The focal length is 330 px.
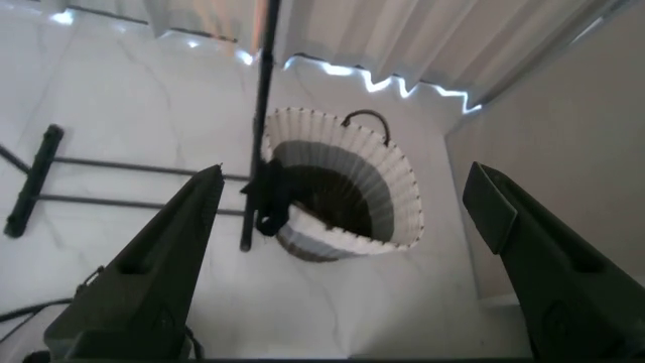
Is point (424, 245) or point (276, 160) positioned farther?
point (424, 245)

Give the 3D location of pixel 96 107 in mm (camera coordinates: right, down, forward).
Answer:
(-867, -293, 1250)

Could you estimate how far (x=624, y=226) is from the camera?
0.89 m

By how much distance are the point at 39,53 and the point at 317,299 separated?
4.755 ft

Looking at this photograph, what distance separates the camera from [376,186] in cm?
108.9

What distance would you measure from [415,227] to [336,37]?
0.98 meters

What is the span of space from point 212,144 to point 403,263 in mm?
905

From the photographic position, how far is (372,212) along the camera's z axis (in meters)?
1.14

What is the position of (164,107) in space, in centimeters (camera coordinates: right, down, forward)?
(-63.3, -30.7, 132.1)

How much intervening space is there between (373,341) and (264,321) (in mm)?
397

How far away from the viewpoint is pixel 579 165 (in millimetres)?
1018

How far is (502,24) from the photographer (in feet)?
4.33

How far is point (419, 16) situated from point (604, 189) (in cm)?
88.7

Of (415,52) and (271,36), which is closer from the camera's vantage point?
(271,36)

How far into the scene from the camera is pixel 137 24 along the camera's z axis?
4.717ft

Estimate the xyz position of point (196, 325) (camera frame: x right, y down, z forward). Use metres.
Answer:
(-0.400, 0.459, 1.046)

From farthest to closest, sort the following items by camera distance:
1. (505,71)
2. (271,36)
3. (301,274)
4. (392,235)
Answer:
1. (505,71)
2. (301,274)
3. (392,235)
4. (271,36)

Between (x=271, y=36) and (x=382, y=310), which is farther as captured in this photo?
(x=382, y=310)

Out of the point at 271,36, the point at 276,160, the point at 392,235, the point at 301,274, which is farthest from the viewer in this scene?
the point at 301,274

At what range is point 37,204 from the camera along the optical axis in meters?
1.06

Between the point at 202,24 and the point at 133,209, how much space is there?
2.853 ft

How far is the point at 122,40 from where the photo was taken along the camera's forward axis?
54.82 inches

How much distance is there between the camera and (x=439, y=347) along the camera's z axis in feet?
3.98
